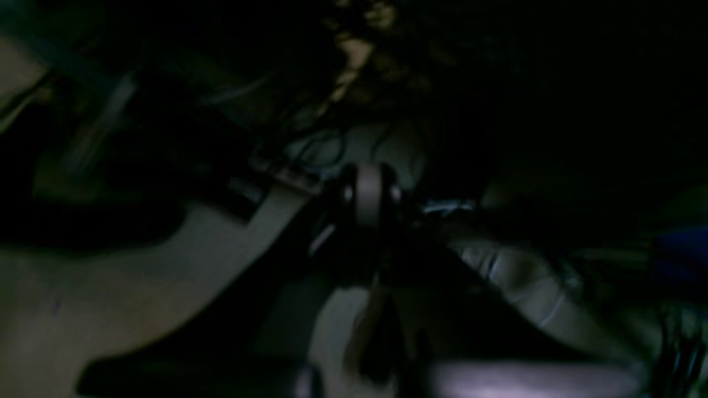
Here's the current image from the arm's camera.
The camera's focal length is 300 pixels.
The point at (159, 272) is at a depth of 35.6 cm.
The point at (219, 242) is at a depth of 36.7 cm.
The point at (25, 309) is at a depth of 33.4 cm.
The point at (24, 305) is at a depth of 33.4 cm.
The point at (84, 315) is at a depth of 34.0 cm.
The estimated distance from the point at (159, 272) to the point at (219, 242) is 7.6 cm.
